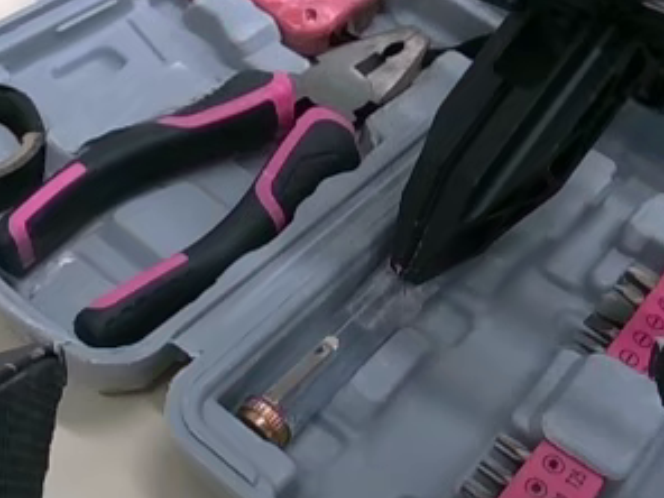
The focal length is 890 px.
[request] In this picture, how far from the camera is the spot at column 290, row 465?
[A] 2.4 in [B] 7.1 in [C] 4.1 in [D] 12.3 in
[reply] B
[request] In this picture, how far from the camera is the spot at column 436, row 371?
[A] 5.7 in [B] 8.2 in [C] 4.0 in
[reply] B
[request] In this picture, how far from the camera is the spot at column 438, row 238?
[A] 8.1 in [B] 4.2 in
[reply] A
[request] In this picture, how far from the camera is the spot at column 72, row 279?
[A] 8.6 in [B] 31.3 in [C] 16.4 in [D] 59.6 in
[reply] A
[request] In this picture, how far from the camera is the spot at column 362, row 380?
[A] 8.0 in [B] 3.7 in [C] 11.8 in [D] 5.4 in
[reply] A
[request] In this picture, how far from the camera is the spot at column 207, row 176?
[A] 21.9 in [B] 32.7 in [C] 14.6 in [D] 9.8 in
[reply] D
